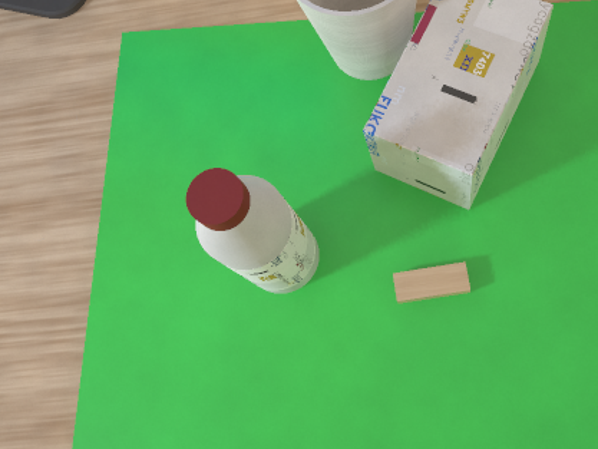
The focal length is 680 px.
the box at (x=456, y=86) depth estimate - 16.0 inches
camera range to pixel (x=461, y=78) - 16.0 inches
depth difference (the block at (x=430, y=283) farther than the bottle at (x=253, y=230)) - 3.2 inches
